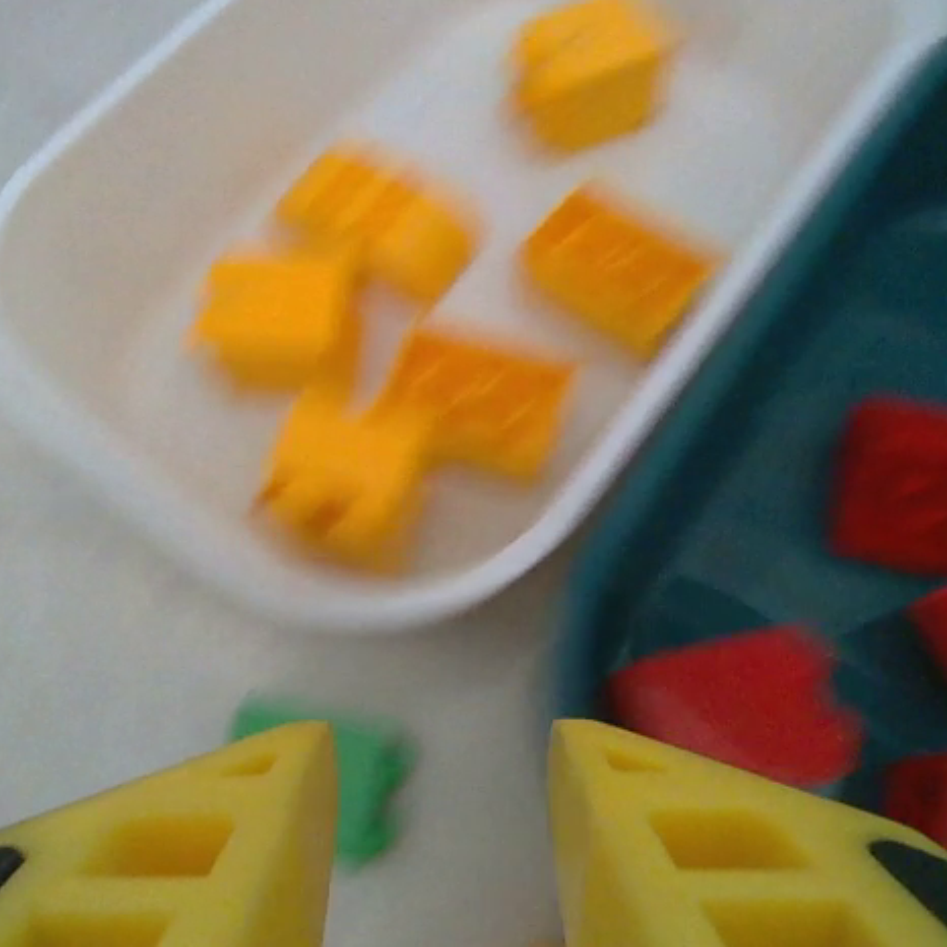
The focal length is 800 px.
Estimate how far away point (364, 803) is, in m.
0.18
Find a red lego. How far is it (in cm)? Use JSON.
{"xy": [929, 474], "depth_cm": 19.2}
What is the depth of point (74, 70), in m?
0.30
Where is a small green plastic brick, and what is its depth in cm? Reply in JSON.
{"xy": [372, 748], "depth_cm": 18.8}
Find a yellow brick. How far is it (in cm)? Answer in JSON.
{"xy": [622, 271], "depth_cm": 22.5}
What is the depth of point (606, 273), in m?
0.23
